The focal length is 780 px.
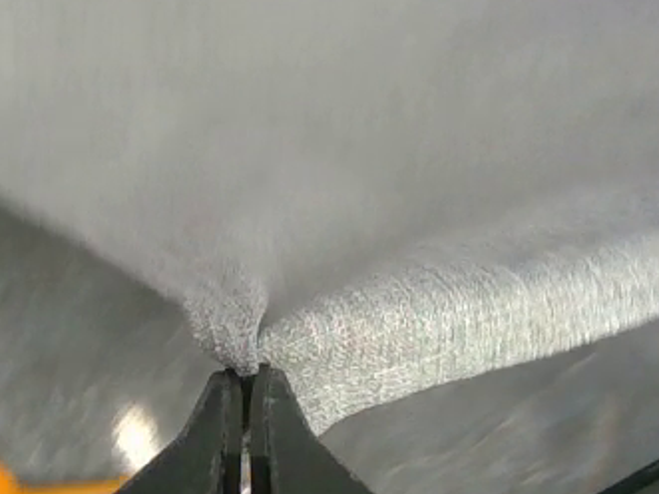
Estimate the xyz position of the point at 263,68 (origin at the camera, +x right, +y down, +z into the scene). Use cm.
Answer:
(-4.1, -10.9, 48.3)

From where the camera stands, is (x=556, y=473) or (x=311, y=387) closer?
(x=311, y=387)

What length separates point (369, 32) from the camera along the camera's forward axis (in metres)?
0.53

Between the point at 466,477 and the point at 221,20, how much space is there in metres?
0.32

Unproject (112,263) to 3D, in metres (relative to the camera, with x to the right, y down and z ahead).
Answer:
(-0.118, 0.009, 0.414)

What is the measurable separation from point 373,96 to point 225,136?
0.345 feet

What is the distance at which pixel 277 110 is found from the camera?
1.567ft

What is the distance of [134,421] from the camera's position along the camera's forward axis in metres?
0.40

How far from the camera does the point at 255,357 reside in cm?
14.0

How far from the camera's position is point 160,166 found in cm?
43.4

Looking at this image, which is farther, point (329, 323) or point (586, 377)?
point (586, 377)

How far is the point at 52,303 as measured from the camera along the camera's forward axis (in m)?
0.39

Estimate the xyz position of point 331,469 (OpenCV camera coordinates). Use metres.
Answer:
(0.000, 0.028, 0.097)

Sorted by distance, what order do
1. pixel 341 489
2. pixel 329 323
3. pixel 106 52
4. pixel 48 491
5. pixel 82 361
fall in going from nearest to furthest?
1. pixel 341 489
2. pixel 329 323
3. pixel 48 491
4. pixel 82 361
5. pixel 106 52

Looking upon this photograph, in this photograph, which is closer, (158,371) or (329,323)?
(329,323)

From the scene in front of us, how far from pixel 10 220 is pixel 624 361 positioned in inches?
17.06

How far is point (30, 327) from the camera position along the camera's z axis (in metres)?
0.39

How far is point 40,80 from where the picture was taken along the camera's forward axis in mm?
415

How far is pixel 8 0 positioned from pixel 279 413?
375mm

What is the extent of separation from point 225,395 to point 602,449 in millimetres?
486

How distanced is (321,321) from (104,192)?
304 millimetres

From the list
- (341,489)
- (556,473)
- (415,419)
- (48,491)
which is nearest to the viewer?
(341,489)

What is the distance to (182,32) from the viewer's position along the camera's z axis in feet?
1.52
